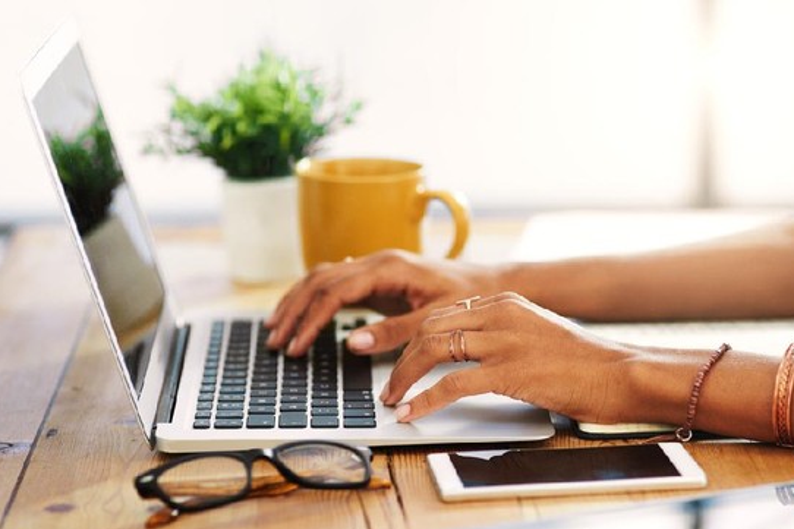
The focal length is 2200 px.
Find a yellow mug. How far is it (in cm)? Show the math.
Position in the image: (368, 208)
Edge pixels: (299, 205), (469, 211)
Apparent size = √((469 - 299)² + (211 - 205)²) = 170 px
Actual size ≈ 11.9 cm
Depth = focal length × actual size / apparent size = 2200 × 11.9 / 170 = 154.0 cm
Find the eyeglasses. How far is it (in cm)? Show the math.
Position in the image: (245, 482)
Edge pixels: (136, 491), (368, 459)
Apparent size = √((368 - 136)² + (491 - 459)²) = 234 px
Actual size ≈ 12.1 cm
Depth = focal length × actual size / apparent size = 2200 × 12.1 / 234 = 113.8 cm
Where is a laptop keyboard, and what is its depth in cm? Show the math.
Position in the image: (282, 383)
Edge pixels: (204, 374), (372, 394)
Apparent size = √((372 - 204)² + (394 - 374)²) = 169 px
Actual size ≈ 10.0 cm
Depth = focal length × actual size / apparent size = 2200 × 10.0 / 169 = 130.2 cm
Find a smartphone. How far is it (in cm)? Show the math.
Position in the image: (563, 472)
Edge pixels: (434, 475), (698, 466)
Apparent size = √((698 - 434)² + (475 - 466)²) = 264 px
Actual size ≈ 13.8 cm
Depth = focal length × actual size / apparent size = 2200 × 13.8 / 264 = 115.0 cm
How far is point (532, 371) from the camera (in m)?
1.218
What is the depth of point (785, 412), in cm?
118.5
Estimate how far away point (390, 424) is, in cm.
122.0
